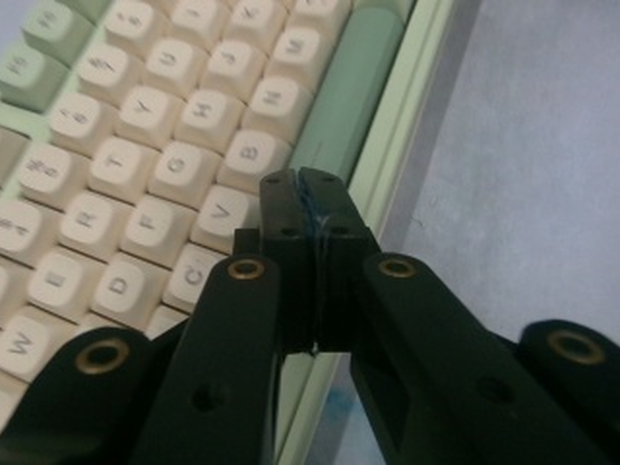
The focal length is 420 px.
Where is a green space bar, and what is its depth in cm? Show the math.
Location: (330, 140)
Endpoints: (324, 80), (378, 102)
Size in the image = √((378 − 324)² + (102 − 80)²) = 58 px
True size ≈ 1.7 cm
Depth = focal length × true size ÷ size in the image = 420 × 1.7 ÷ 58 = 12.3 cm
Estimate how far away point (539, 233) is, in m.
0.125
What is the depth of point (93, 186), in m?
0.126
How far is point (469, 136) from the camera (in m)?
0.139
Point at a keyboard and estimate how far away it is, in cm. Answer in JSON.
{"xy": [159, 99], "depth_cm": 12.8}
